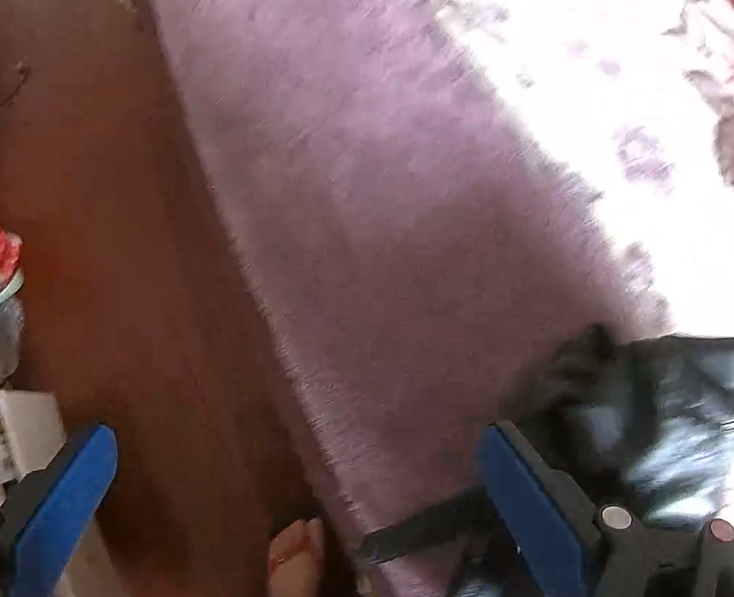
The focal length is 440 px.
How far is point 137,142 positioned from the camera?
0.690m

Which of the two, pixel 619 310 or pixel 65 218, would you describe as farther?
pixel 65 218

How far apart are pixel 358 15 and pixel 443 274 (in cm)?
24.0

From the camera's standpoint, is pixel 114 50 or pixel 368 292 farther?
pixel 114 50

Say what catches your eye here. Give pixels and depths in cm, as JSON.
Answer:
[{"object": "purple bed cover", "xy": [363, 129], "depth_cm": 31.5}, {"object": "brown wooden floor", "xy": [119, 238], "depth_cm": 65.3}]

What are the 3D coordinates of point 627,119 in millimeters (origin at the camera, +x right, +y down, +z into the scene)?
(281, -179, 380)

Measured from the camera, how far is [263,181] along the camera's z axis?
11.96 inches

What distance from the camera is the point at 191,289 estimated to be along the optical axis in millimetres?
660

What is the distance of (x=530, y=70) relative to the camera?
363 millimetres

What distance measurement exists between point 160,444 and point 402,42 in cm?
62.8

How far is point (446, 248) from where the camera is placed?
0.310m

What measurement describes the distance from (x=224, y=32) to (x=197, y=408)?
1.718 feet

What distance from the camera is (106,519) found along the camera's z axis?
56.1 centimetres

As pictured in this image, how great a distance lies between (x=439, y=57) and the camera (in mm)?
343

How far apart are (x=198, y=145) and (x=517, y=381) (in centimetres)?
30.4

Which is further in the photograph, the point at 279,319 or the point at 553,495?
the point at 279,319

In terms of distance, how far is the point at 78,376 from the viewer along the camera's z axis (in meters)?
0.598

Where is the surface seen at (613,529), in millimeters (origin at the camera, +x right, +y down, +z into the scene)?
(50, 44, 68)
